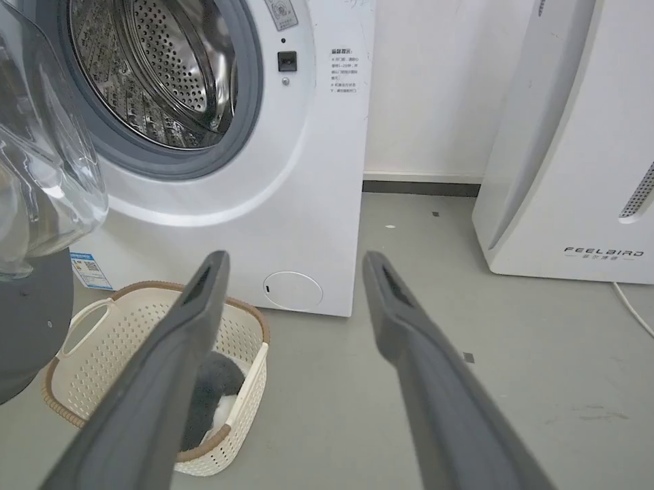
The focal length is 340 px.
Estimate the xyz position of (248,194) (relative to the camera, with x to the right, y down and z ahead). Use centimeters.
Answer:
(-12.2, -7.9, 51.4)

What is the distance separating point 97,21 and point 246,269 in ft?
1.799

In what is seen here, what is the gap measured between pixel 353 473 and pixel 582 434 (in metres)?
0.355

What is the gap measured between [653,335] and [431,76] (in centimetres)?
69.9

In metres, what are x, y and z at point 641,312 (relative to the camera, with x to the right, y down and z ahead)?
(0.624, 0.135, 0.709)

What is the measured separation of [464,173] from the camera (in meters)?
0.988

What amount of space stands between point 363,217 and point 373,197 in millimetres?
111

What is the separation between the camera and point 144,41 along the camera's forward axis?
26.55 inches

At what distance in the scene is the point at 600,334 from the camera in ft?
2.213

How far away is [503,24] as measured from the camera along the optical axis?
743 millimetres

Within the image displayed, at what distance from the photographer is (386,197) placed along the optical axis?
3.441ft

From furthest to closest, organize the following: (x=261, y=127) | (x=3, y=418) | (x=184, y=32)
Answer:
(x=184, y=32), (x=3, y=418), (x=261, y=127)

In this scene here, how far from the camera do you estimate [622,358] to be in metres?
0.634

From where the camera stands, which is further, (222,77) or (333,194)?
(222,77)

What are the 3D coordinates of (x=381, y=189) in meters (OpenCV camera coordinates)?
(0.163, -0.171, 1.046)

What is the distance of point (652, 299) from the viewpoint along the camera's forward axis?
73.1 centimetres

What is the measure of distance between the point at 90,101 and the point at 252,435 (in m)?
0.599

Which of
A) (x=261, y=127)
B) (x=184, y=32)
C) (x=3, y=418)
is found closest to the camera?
(x=261, y=127)

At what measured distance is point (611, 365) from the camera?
62.4 centimetres

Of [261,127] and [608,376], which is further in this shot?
[608,376]

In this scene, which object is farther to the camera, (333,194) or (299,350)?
(299,350)

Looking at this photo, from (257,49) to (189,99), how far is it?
493mm

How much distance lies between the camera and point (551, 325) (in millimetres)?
691
